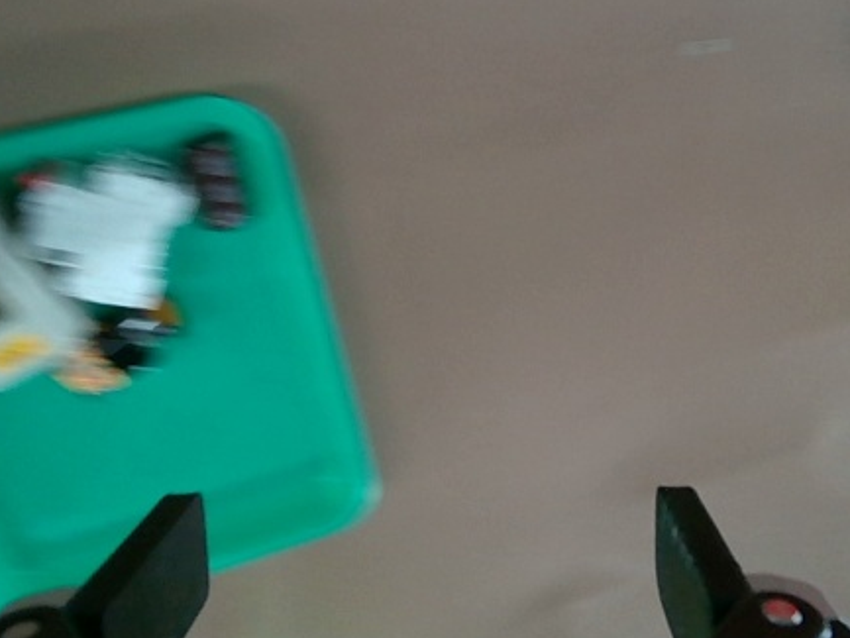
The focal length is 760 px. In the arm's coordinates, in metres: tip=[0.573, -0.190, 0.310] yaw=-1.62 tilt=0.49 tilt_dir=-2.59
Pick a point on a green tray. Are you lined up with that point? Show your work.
Green tray: pixel (224, 425)
Going straight down, the gripper lands at: (301, 80)
Offset right in the picture ≈ -0.082 m
Offset up in the picture ≈ -0.230 m
Picture right, in the arm's axes = (cos(yaw), sin(yaw)) = (cos(-1.62), sin(-1.62)) = (-0.049, -0.999)
Picture up, in the arm's axes = (-sin(yaw), cos(yaw)) = (0.999, -0.049)
Move = offset right × picture right + offset up × picture up = -0.082 × (-0.049, -0.999) + (-0.230) × (0.999, -0.049) = (-0.226, 0.093) m
Target = tip + move = (0.573, -0.190) + (-0.226, 0.093) = (0.347, -0.097) m
Length of the move = √((-0.226)² + 0.093²) = 0.244 m
Lined up (within 0.02 m)? 0.244 ≥ 0.02, so no
